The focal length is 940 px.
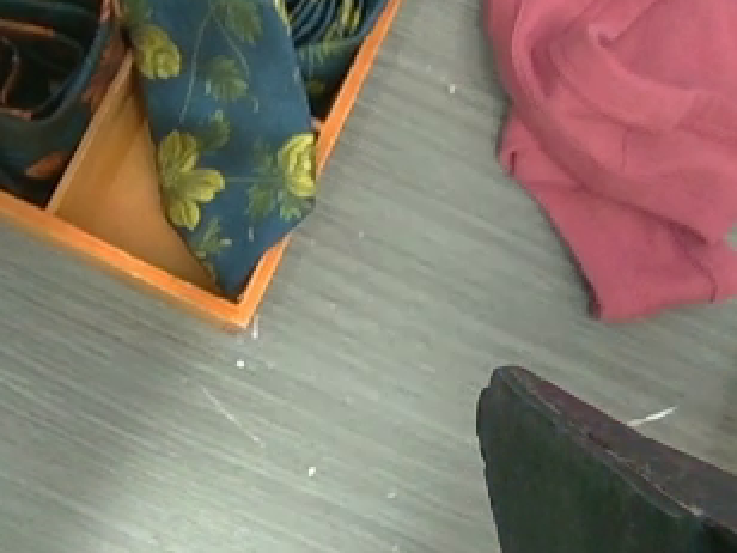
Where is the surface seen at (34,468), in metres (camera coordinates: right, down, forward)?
(-0.140, 0.081, 0.379)

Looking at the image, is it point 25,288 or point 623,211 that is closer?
point 25,288

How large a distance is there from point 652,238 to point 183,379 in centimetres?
22.3

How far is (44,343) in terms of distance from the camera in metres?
0.386

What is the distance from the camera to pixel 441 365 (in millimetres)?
429

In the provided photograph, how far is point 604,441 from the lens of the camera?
11.2 cm

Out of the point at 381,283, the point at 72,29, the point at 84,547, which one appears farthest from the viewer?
the point at 381,283

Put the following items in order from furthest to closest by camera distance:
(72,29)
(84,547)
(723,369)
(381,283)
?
(723,369), (381,283), (84,547), (72,29)

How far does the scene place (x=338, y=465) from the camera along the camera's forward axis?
41.2cm

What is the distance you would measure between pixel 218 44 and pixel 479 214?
0.151 m

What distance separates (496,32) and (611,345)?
15.2 centimetres

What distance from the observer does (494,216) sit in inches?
17.49

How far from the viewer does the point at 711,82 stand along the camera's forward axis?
1.485 feet

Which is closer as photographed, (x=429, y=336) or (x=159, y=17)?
(x=159, y=17)

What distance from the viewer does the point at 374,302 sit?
1.394 feet

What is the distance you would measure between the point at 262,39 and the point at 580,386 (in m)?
0.215

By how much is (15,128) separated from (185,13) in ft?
0.258

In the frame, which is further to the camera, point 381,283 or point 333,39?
point 381,283

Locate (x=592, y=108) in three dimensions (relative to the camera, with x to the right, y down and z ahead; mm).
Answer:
(92, -70, 410)

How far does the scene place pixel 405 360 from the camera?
0.425 m

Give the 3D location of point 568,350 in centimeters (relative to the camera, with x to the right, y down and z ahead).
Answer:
(8.9, 3.4, 44.5)

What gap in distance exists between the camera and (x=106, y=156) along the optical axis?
378mm

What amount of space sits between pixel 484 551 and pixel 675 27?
0.252 metres
